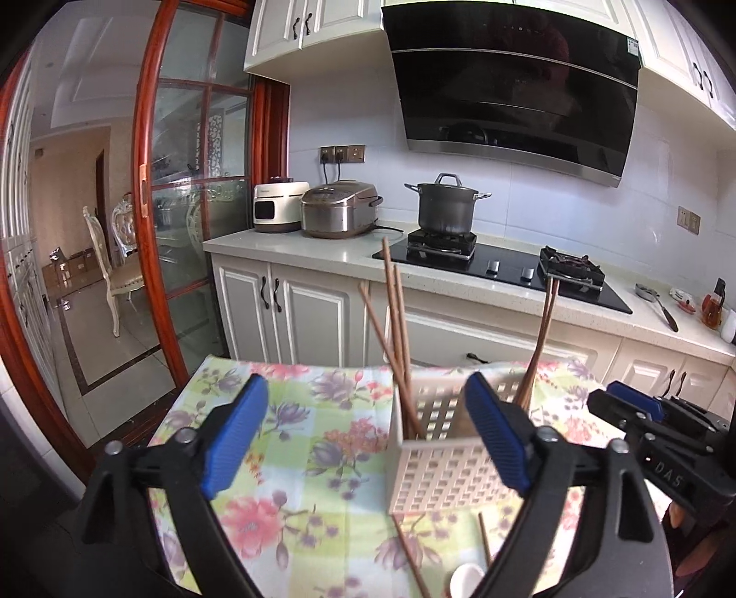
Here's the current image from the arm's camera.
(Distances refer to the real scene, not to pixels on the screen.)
Measured point to point, pixel (353, 178) and pixel (381, 170) are 0.15 m apart.
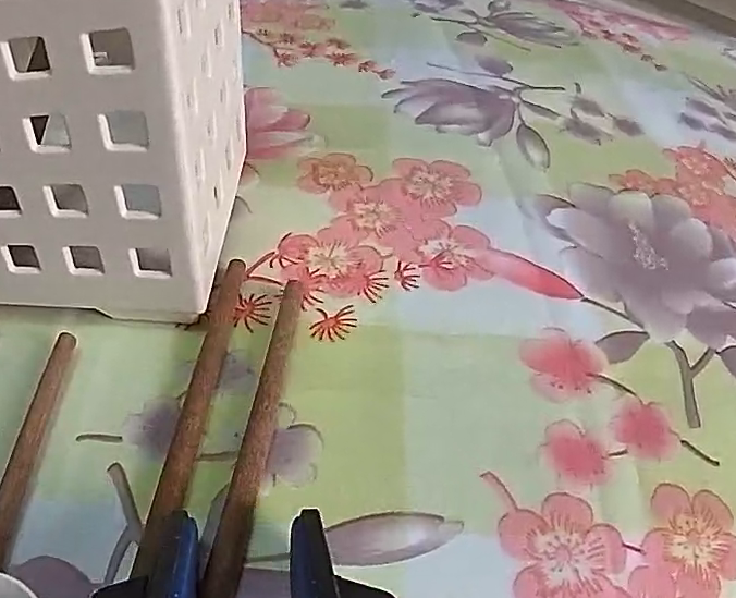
Measured point to point, pixel (145, 77) and pixel (180, 297) are 0.06 m apart.
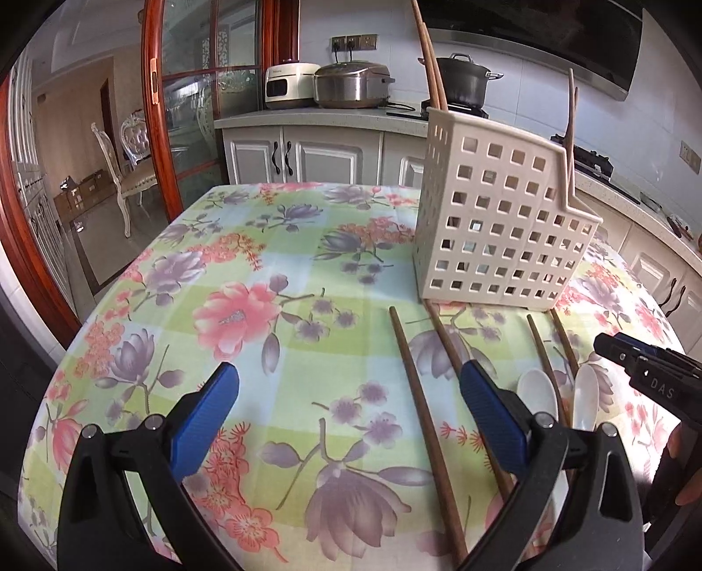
Measured point to point, pixel (356, 490) and pixel (180, 183) are 1.39 m apart.
